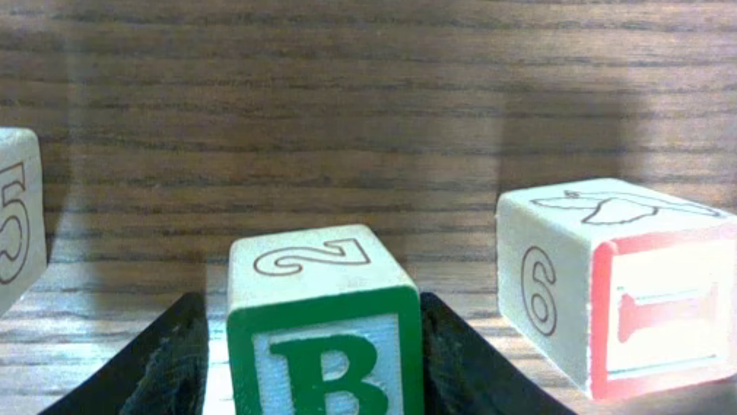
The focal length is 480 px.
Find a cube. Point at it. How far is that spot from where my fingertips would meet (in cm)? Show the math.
Where the fingertips would meet: at (299, 320), depth ≈ 9.5 cm
Cube: at (324, 300), depth ≈ 7.1 cm
Forward = object depth − fingertip depth = 7.1 − 9.5 = -2.4 cm
Right of the fingertips ≈ 0.4 cm
Down from the fingertips ≈ -1.2 cm
Distance = √(forward² + right² + down²) = √((-2.4)² + 0.4² + (-1.2)²) = 2.7 cm
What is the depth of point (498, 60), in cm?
10.1
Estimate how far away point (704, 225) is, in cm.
7.9
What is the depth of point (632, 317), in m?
0.079
